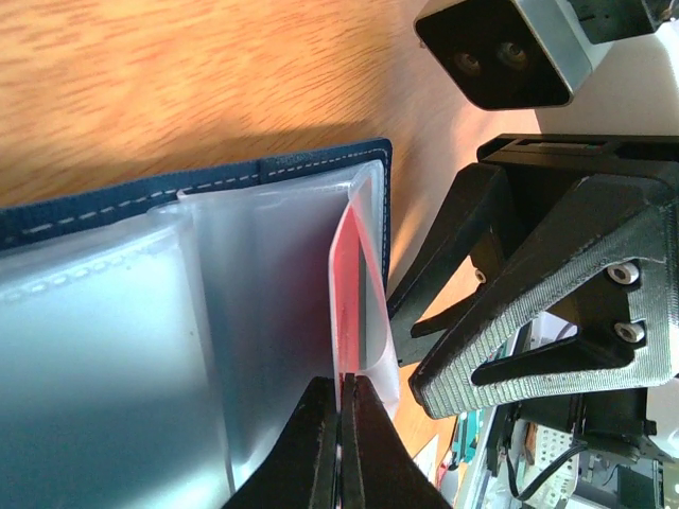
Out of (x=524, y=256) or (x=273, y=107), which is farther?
(x=524, y=256)

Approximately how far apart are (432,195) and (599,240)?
0.287 ft

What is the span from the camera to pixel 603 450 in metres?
0.406

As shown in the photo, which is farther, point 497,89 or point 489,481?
point 489,481

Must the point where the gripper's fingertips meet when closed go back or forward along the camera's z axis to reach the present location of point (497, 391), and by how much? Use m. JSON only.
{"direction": "forward", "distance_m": 0.020}

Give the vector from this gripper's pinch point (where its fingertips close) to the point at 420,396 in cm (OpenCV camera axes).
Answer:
(2.2, 0.5, 1.5)

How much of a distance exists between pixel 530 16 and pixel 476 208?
0.059 m

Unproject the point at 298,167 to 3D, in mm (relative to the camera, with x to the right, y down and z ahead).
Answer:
(-8, -19, 94)

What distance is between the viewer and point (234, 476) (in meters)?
0.093

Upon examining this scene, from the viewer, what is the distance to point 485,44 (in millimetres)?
117

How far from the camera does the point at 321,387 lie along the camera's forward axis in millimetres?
84

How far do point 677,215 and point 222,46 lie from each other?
0.110m

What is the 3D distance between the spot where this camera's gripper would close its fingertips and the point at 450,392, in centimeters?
3.5

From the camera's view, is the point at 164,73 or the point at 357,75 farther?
the point at 357,75

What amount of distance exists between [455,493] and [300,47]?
0.344 m

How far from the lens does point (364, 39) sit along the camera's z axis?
0.116 m

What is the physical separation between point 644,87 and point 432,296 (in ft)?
0.286

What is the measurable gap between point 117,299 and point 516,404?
495 millimetres

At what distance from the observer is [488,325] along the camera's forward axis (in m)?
0.106

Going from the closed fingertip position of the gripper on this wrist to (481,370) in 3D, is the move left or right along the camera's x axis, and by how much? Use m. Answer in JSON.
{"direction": "right", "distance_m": 0.041}

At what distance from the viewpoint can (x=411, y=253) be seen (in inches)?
6.70

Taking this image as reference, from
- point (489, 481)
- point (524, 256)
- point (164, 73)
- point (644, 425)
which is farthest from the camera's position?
point (489, 481)

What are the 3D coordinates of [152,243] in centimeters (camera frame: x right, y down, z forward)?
(-2.8, -0.1, 6.4)

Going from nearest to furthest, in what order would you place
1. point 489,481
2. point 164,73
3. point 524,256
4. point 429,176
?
point 164,73 → point 524,256 → point 429,176 → point 489,481

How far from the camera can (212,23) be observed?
0.238ft

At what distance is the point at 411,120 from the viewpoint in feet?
0.495

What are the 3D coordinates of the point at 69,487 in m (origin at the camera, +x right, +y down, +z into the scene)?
(-0.038, 0.034, 0.059)
